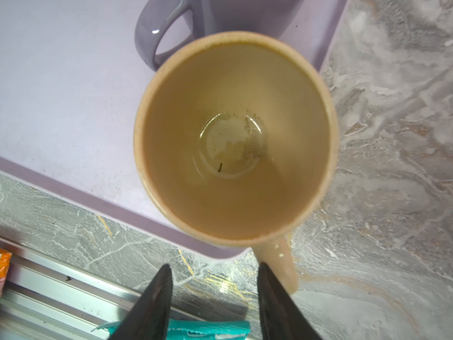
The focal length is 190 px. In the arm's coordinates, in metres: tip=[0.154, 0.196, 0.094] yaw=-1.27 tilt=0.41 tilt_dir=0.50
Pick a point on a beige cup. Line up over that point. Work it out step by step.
Beige cup: pixel (234, 132)
Spot straight below the gripper: (218, 217)
Offset right in the image ≈ 0.013 m
Offset up in the image ≈ 0.071 m
Image right, in the arm's axes = (cos(yaw), sin(yaw)) = (cos(-1.27), sin(-1.27)) = (0.296, -0.955)
Image up, in the arm's axes = (-sin(yaw), cos(yaw)) = (0.955, 0.296)
Move = offset right × image right + offset up × image up = 0.013 × (0.296, -0.955) + 0.071 × (0.955, 0.296) = (0.072, 0.009) m
New position = tip + move = (0.154, 0.196) + (0.072, 0.009) = (0.226, 0.205) m
Length of the move = √(0.072² + 0.009²) = 0.073 m
Already lined up (within 0.02 m)? 0.073 ≥ 0.02, so no
